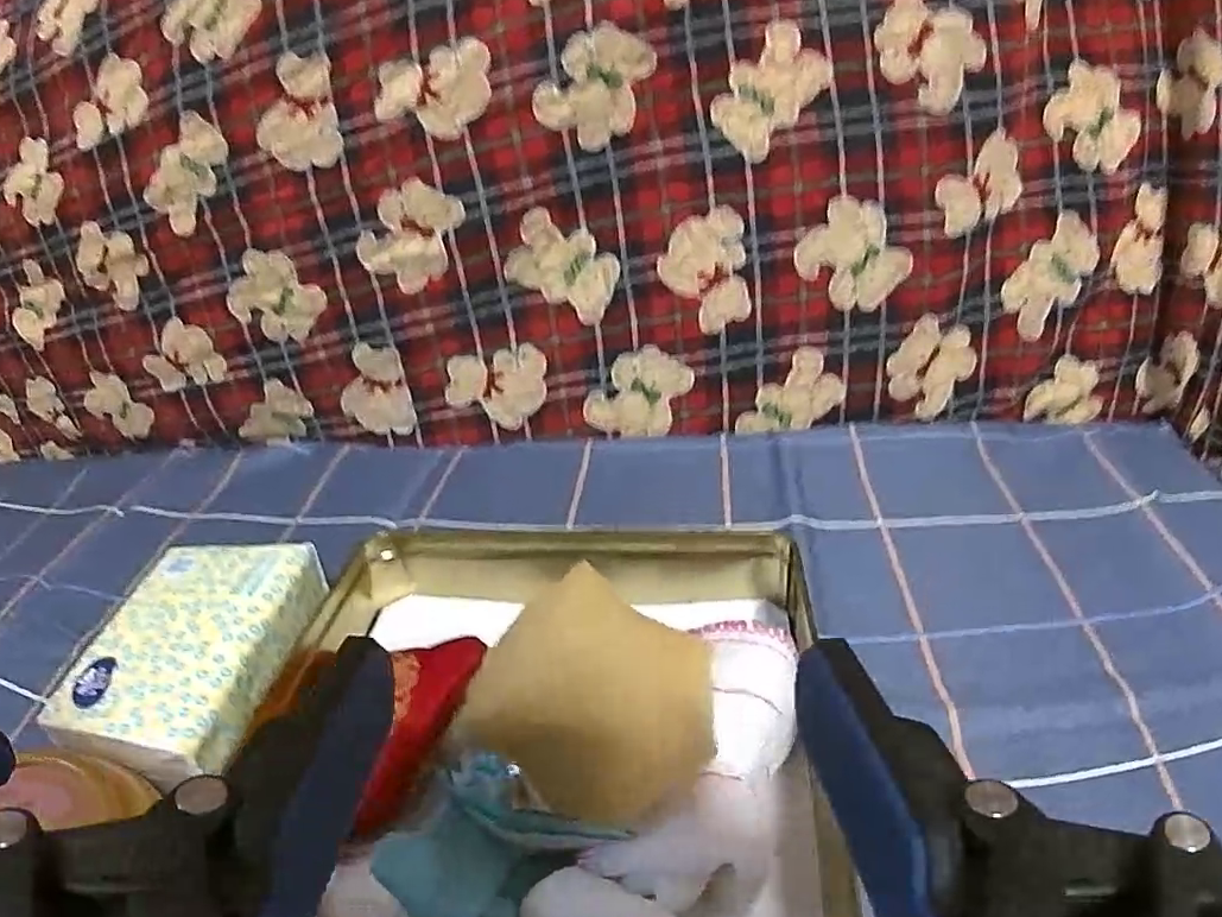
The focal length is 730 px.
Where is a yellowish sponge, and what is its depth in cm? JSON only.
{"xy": [599, 699], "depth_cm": 18.4}
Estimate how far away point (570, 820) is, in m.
0.198
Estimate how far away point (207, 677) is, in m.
0.243
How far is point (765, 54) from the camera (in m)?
0.378
